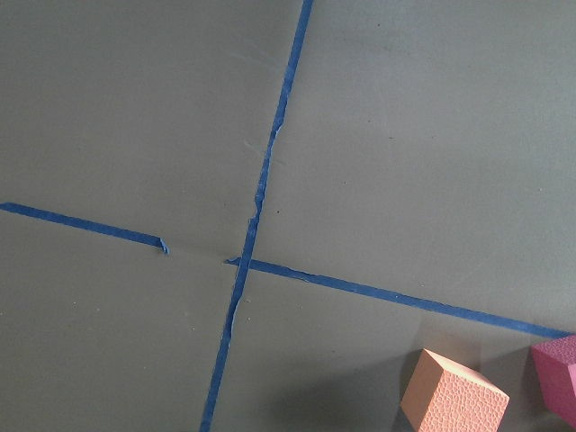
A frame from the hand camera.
From the spot at pixel (526, 310), how far is the spot at pixel (429, 202), in meters? Leave out the unit.
0.141
Say the depth of the spot at pixel (526, 310). [meters] Leave out the unit.
0.406
So how far is the spot at pixel (260, 191) from the spot at pixel (275, 215), in meters? Leave out the unit.
0.029
Is the spot at pixel (275, 215) less than 0.17 m from the camera? (Y/N)
N.
what is distance of the spot at pixel (260, 191) to the camera
[meters] Leave out the unit.
0.419
Give me the range from the camera to the spot at pixel (249, 105). [meters] Leave out the unit.
0.422
Please verify whether the lens is less than 0.7 m from the spot at pixel (429, 202). (Y/N)
Y.
how far the spot at pixel (249, 105) from the spot at pixel (147, 209)
[meters] Leave out the unit.
0.148
